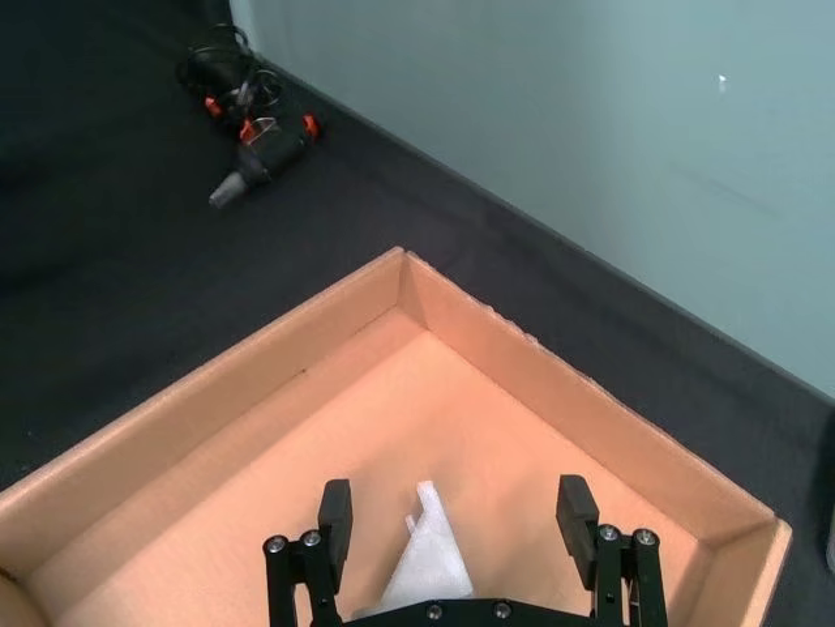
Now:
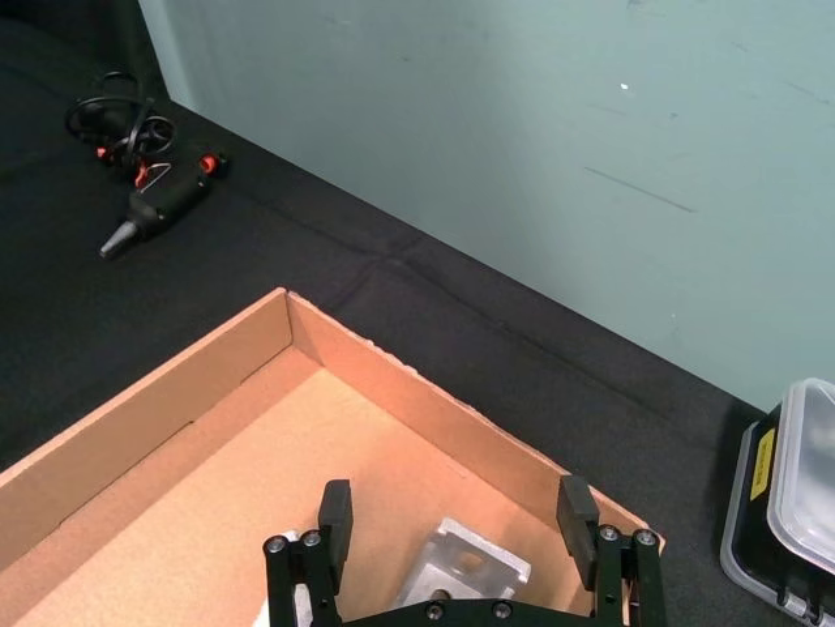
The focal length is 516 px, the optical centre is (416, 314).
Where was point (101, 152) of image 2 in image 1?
[209, 101]
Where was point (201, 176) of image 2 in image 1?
[302, 134]
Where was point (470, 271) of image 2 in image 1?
[566, 250]
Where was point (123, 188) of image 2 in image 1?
[226, 140]
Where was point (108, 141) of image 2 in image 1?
[213, 93]
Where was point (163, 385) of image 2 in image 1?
[290, 331]
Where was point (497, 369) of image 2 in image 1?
[597, 348]
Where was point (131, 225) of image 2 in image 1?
[238, 175]
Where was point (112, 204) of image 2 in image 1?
[217, 154]
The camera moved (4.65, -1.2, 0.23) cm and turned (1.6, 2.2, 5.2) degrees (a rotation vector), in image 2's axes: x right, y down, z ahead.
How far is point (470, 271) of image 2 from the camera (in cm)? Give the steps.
Same point in image 1: (566, 250)
Lens distortion: small
Corrected for the turn = (566, 250) rotated by (-1.6, -2.2, -5.2) degrees = (539, 253)
Shift in x = 539 - 470 = 69 px
Pixels from centre = 539 - 416 = 123 px
Depth = (focal length · move right - pixels from centre · move ahead) / shift = (516 · 4.65 - 123 · 0.23) / 69 = (2399.4 - 28.29) / 69 = 2371.11 / 69 = 34.4 cm
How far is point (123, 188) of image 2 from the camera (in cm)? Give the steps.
Same point in image 1: (226, 140)
Lens distortion: small
Corrected for the turn = (226, 140) rotated by (-1.6, -2.2, -5.2) degrees = (190, 172)
Shift in x = 190 - 123 = 67 px
Pixels from centre = 190 - 416 = -226 px
Depth = (focal length · move right - pixels from centre · move ahead) / shift = (516 · 4.65 - (-226) · 0.23) / 67 = (2399.4 - (-51.98)) / 67 = 2451.38 / 67 = 36.6 cm
